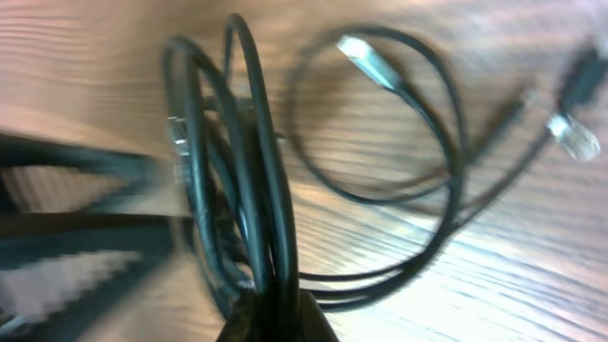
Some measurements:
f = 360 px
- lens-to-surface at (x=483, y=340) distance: 21 cm
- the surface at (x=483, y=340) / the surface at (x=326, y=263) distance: 10 cm
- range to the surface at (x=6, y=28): 35 cm
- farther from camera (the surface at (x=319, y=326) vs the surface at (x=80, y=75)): the surface at (x=80, y=75)
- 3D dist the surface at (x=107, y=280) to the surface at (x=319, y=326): 8 cm
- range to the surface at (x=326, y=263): 25 cm
